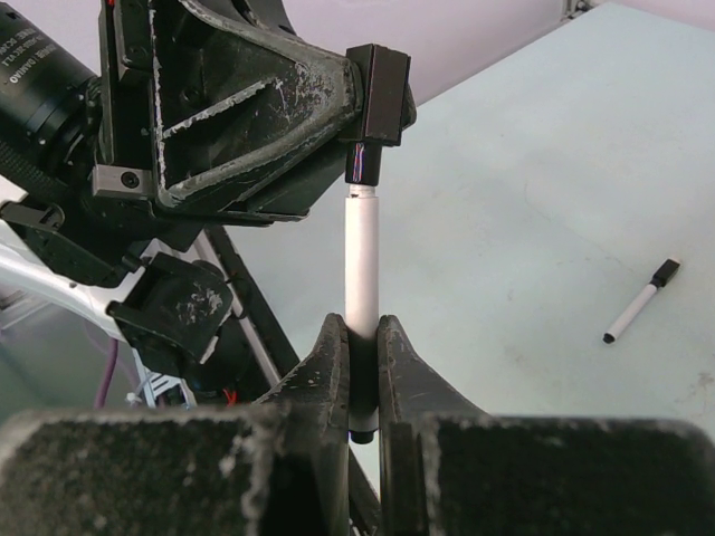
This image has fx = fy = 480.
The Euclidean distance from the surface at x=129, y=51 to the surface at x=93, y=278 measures 17cm.
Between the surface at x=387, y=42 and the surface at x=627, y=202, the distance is 42cm.
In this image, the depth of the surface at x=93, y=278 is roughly 29cm.
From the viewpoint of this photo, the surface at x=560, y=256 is 48cm away.
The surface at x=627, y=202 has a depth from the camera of 50cm.
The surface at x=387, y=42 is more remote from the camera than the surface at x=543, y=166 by 15cm.
